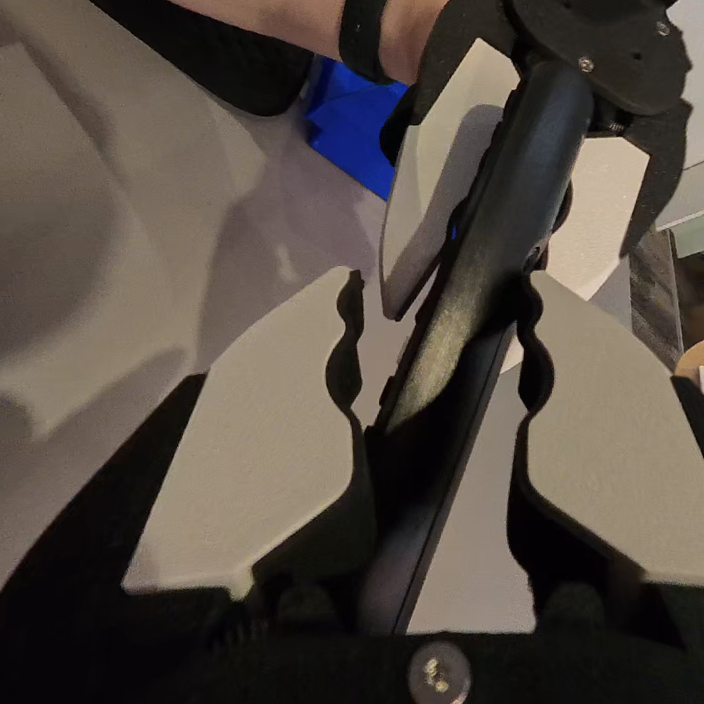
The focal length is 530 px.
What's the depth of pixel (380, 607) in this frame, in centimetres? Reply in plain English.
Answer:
Pixel (380, 607) has a depth from the camera of 11.7 cm.
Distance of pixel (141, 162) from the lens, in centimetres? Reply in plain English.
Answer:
Relative to the camera, pixel (141, 162) sits at a depth of 33.7 cm.
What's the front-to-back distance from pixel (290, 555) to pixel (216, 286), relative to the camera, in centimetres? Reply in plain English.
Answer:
Seen from the camera, pixel (216, 286) lies further off than pixel (290, 555) by about 27.7 cm.
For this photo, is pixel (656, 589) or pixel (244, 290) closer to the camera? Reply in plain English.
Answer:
Checking pixel (656, 589) against pixel (244, 290), the one with less depth is pixel (656, 589).
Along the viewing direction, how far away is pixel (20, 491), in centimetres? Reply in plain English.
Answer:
As far as I can tell, pixel (20, 491) is 27.2 cm from the camera.
